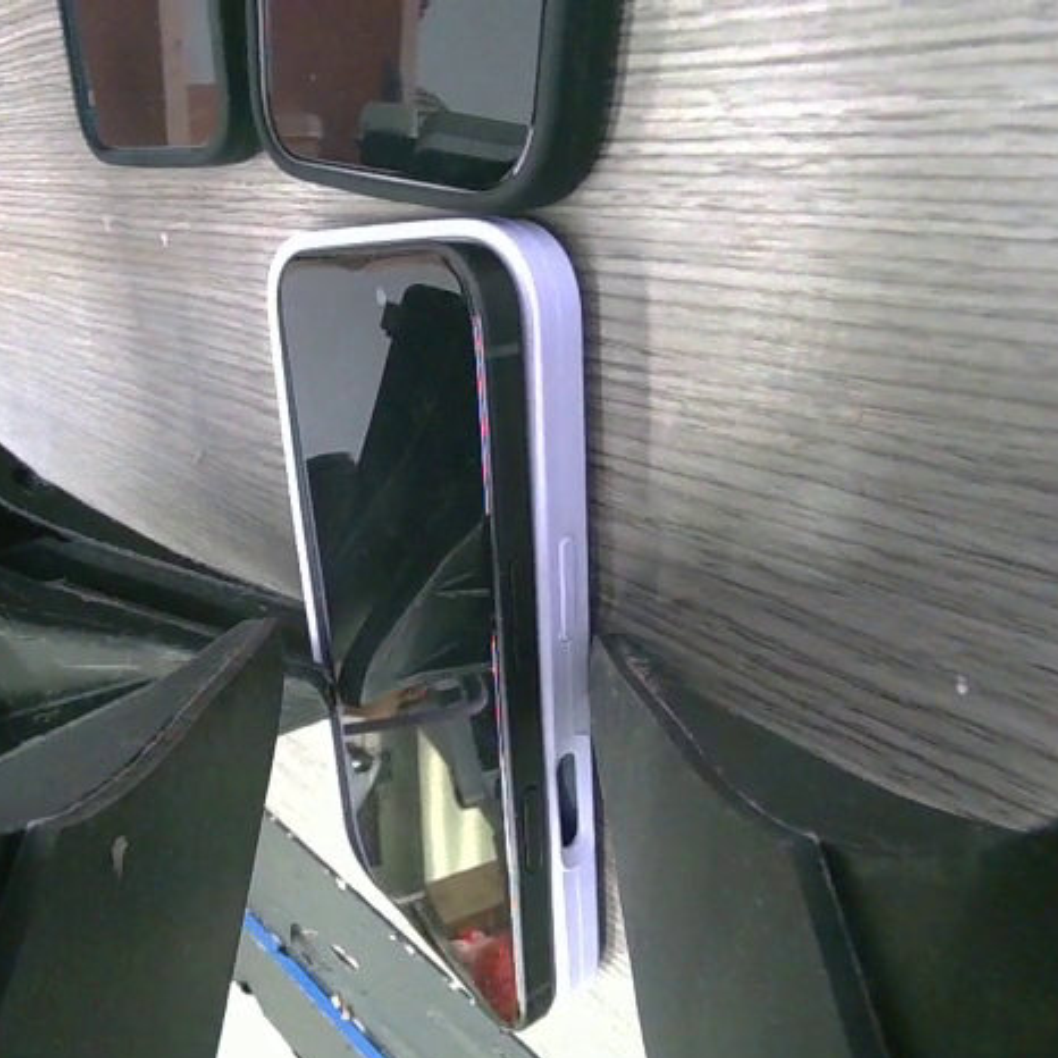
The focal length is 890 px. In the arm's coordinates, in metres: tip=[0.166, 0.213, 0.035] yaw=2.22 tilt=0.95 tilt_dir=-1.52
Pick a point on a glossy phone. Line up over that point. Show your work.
Glossy phone: at (427, 339)
Where the gripper would land: (467, 635)
Error right in the image ≈ -0.010 m
Error up in the image ≈ 0.049 m
Image right, in the arm's axes = (cos(yaw), sin(yaw)) = (cos(2.22), sin(2.22)) = (-0.605, 0.797)
Image up, in the arm's axes = (-sin(yaw), cos(yaw)) = (-0.797, -0.605)
Move = error right × image right + error up × image up = -0.010 × (-0.605, 0.797) + 0.049 × (-0.797, -0.605) = (-0.033, -0.038) m
Goal = tip + move = (0.166, 0.213) + (-0.033, -0.038) = (0.133, 0.175) m
Distance to move = √((-0.033)² + (-0.038)²) = 0.050 m
Lined up already (within 0.02 m)? 0.050 ≥ 0.02, so no
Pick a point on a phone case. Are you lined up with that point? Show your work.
Phone case: at (564, 141)
Where the gripper would land: (467, 635)
Error right in the image ≈ 0.013 m
Error up in the image ≈ 0.078 m
Image right, in the arm's axes = (cos(yaw), sin(yaw)) = (cos(2.22), sin(2.22)) = (-0.605, 0.797)
Image up, in the arm's axes = (-sin(yaw), cos(yaw)) = (-0.797, -0.605)
Move = error right × image right + error up × image up = 0.013 × (-0.605, 0.797) + 0.078 × (-0.797, -0.605) = (-0.070, -0.037) m
Goal = tip + move = (0.166, 0.213) + (-0.070, -0.037) = (0.096, 0.176) m
Distance to move = √((-0.070)² + (-0.037)²) = 0.079 m
Lined up (within 0.02 m)? 0.079 ≥ 0.02, so no
